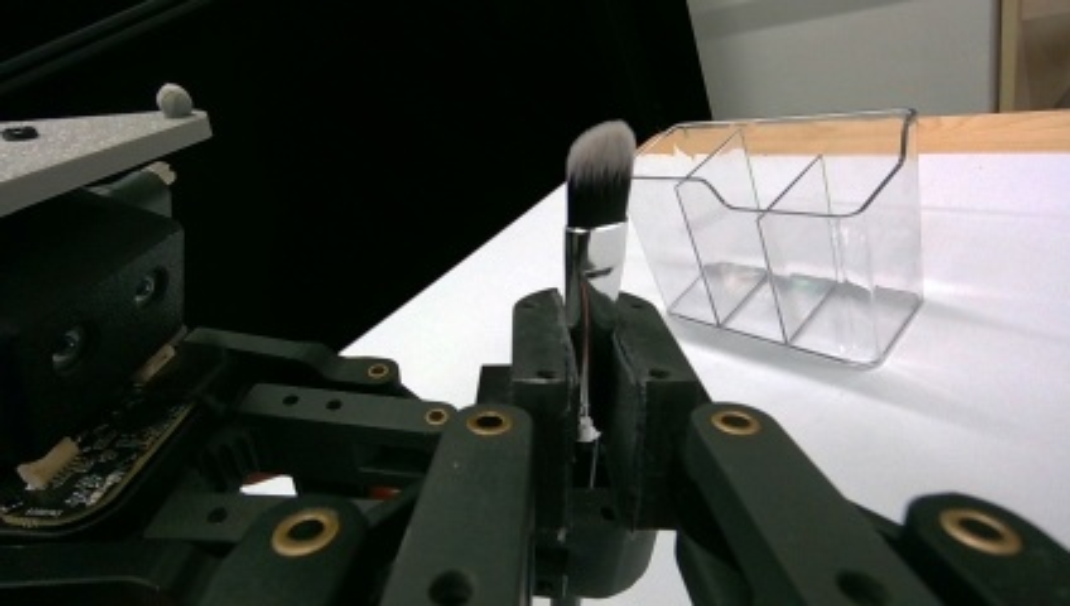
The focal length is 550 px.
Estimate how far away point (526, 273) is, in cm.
47.2
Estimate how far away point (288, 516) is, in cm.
5.7
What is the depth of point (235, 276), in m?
1.005
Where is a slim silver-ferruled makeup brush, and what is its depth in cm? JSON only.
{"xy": [604, 147], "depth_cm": 8.4}
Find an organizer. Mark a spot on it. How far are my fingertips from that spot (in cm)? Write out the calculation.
Where the fingertips would meet: pixel (577, 334), depth ≈ 11.2 cm
Organizer: pixel (773, 210), depth ≈ 23.7 cm
Forward = object depth − fingertip depth = 23.7 − 11.2 = 12.5 cm
Right of the fingertips ≈ 9.5 cm
Down from the fingertips ≈ -4.6 cm
Distance = √(forward² + right² + down²) = √(12.5² + 9.5² + (-4.6)²) = 16.4 cm
